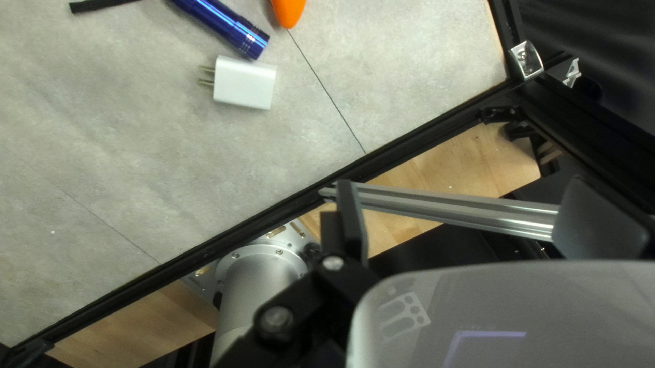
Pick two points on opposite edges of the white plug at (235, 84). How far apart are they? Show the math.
True span: about 3.9 cm
Edges: (232, 103), (240, 60)
Apparent span = sqrt((240 - 232)^2 + (103 - 60)^2) = 44 px
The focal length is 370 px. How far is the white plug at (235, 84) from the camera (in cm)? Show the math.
Depth = focal length * true span / apparent span = 370 * 3.9 / 44 = 32.8 cm
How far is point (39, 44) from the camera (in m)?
0.318
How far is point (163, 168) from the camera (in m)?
0.397
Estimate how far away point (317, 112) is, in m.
0.373
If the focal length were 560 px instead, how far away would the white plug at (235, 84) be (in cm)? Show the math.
Depth = focal length * true span / apparent span = 560 * 3.9 / 44 = 49.6 cm
